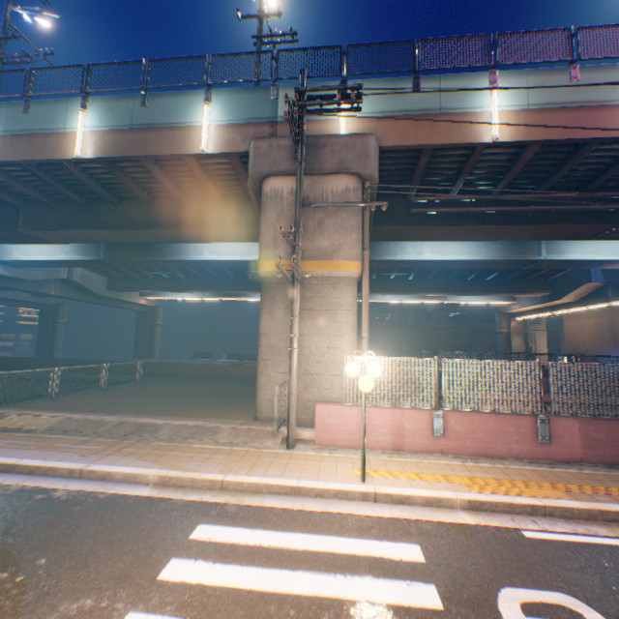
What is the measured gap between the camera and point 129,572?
11.9ft

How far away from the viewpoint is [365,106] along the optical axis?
10.8 m

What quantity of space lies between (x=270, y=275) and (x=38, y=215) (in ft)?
47.3

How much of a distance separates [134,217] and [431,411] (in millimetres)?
15516

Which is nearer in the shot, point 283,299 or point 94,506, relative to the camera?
point 94,506

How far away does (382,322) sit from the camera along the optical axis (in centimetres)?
5038

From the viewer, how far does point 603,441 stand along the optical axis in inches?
275

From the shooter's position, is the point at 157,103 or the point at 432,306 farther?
the point at 432,306

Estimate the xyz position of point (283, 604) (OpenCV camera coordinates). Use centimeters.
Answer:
(-27, 309, 324)

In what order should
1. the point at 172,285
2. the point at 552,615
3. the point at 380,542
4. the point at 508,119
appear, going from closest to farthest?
the point at 552,615, the point at 380,542, the point at 508,119, the point at 172,285

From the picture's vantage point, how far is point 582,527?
189 inches

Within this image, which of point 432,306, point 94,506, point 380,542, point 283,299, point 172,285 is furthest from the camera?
point 432,306

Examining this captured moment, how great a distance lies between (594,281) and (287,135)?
2560cm

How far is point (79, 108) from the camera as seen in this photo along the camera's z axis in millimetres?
12078

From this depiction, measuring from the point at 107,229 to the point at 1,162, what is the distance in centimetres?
420

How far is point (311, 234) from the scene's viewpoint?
32.0 ft

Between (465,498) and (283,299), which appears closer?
(465,498)

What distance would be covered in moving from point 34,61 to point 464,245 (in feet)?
75.8

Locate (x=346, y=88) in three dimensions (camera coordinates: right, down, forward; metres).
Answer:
(0.99, -5.87, 8.23)

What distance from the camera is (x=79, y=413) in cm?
959

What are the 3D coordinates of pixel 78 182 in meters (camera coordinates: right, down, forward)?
(-10.46, -5.77, 14.03)

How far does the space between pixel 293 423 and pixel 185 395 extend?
7.82 metres

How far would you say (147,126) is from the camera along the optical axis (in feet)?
38.4
